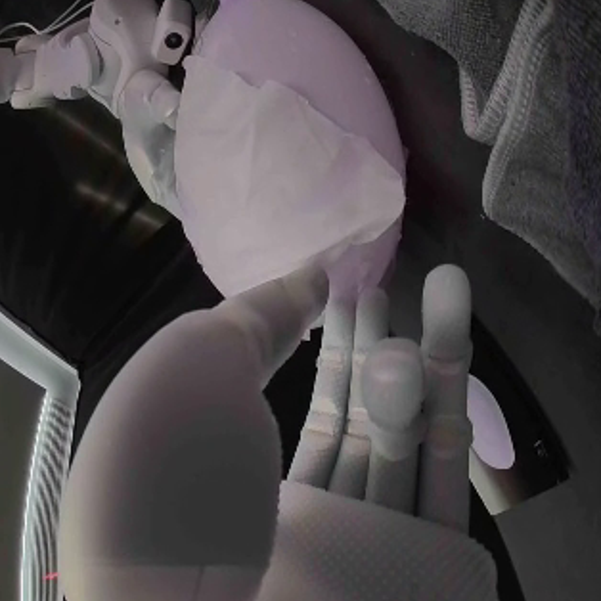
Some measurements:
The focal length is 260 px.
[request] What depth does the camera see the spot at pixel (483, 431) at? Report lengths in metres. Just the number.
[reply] 0.183
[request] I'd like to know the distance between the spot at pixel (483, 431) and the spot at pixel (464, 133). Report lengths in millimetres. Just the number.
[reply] 186
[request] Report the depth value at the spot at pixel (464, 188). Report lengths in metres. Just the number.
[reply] 0.129
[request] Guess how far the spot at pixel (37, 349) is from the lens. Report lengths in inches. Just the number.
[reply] 37.2
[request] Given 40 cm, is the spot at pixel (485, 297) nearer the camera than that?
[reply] Yes.
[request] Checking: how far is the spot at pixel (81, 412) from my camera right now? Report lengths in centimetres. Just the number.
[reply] 98.9
